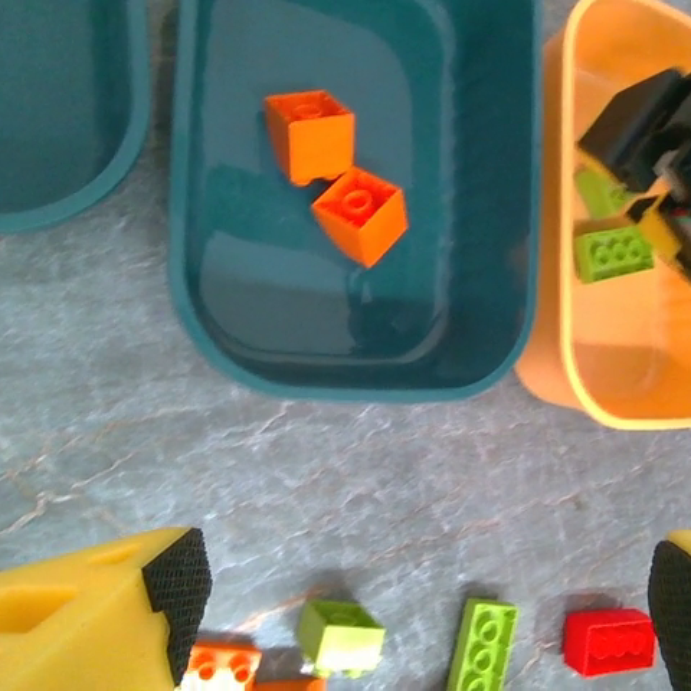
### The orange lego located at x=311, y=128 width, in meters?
0.039

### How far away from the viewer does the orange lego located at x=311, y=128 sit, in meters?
0.256

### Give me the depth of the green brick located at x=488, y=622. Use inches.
12.6

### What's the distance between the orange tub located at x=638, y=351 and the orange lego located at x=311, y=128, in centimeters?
26.6

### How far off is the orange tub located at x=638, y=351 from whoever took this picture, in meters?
0.395

